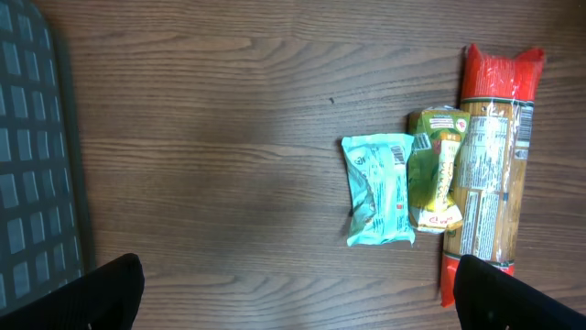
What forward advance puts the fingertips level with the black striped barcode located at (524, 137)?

23.7 cm.

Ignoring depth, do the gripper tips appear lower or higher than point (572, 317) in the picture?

Higher.

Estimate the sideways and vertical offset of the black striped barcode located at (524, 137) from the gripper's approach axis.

25.5 cm right, 4.3 cm down.

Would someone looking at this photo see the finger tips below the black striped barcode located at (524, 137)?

Yes.

